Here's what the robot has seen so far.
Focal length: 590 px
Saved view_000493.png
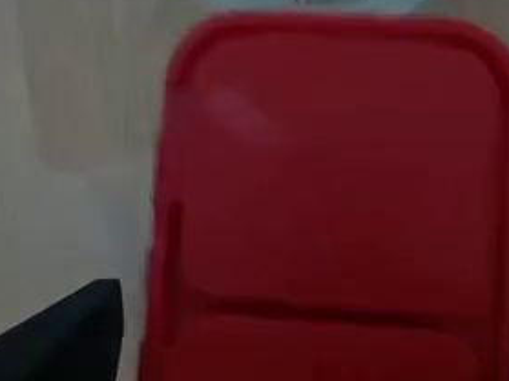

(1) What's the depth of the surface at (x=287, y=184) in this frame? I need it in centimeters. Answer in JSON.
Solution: {"answer_cm": 7.7}
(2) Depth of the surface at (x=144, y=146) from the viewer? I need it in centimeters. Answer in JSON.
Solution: {"answer_cm": 16.2}
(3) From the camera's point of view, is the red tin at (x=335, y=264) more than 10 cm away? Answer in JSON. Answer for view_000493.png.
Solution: {"answer": false}
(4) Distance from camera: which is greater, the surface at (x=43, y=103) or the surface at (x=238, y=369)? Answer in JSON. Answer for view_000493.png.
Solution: {"answer": "surface at (x=43, y=103)"}
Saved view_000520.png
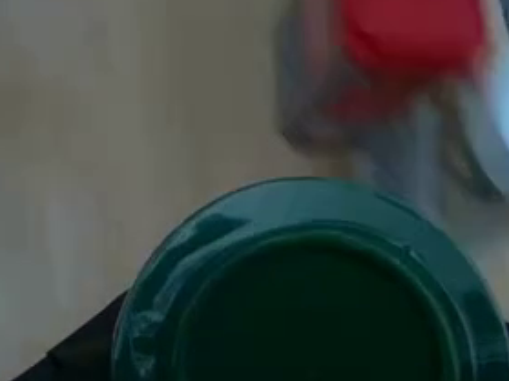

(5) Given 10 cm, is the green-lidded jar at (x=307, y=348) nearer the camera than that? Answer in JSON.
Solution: {"answer": true}
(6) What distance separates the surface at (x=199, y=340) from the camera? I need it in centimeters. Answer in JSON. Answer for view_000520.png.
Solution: {"answer_cm": 6.4}
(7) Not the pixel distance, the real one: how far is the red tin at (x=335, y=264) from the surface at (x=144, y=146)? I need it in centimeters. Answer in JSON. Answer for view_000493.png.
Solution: {"answer_cm": 9.8}
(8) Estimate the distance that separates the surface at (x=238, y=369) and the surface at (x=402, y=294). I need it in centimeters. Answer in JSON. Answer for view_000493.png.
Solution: {"answer_cm": 2.3}
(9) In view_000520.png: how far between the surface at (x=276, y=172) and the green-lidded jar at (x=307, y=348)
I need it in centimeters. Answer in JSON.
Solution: {"answer_cm": 18.1}
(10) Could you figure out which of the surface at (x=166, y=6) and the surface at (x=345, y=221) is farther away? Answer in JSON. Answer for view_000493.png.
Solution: {"answer": "surface at (x=166, y=6)"}
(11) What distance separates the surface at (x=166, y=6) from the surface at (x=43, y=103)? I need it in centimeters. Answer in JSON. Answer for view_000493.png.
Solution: {"answer_cm": 4.4}
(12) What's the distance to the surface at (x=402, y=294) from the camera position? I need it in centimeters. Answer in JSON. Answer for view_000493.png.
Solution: {"answer_cm": 7.4}
